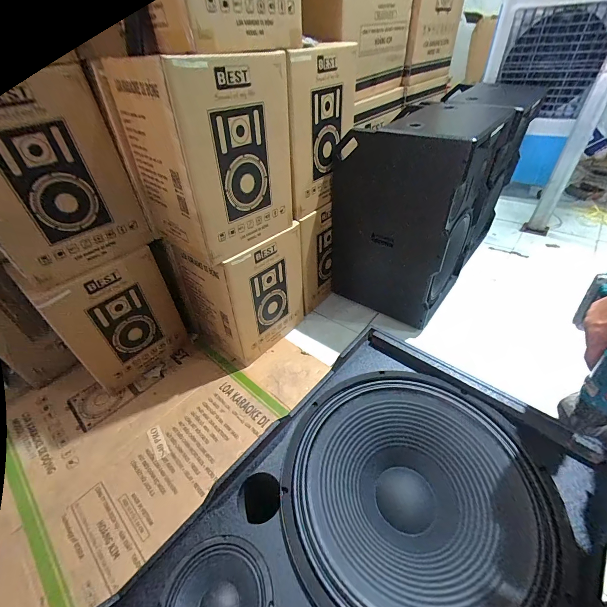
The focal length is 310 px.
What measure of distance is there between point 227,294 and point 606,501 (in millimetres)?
1016

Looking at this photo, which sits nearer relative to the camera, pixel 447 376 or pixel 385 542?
pixel 385 542

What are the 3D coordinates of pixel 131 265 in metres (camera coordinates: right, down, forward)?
(-0.623, -0.139, 1.108)

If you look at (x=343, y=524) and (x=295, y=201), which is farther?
(x=295, y=201)

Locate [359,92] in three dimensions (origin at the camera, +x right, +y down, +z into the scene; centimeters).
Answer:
(24.6, -92.3, 133.6)

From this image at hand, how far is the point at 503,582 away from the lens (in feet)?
1.442

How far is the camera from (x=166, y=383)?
132.3cm

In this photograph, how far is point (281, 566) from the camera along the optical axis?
457 mm

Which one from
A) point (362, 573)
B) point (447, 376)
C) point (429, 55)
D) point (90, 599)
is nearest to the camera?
point (362, 573)

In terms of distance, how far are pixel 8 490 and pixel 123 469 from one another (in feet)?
1.284

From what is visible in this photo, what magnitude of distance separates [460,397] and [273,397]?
765 millimetres

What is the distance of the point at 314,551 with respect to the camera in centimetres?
46.9

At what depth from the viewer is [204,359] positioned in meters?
1.402

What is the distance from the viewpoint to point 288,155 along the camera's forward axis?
3.526 ft

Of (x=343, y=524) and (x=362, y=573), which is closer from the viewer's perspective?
(x=362, y=573)

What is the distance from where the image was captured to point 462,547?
0.502 metres

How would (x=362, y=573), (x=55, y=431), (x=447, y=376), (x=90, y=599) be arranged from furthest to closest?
(x=55, y=431) > (x=90, y=599) > (x=447, y=376) > (x=362, y=573)

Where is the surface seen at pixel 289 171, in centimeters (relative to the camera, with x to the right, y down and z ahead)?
(-5.1, -48.1, 111.5)

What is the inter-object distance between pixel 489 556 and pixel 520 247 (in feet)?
6.607

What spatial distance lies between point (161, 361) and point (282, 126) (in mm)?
1057

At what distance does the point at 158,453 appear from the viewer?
3.586ft

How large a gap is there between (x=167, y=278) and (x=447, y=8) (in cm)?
200.3

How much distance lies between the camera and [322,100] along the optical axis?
1.080 m
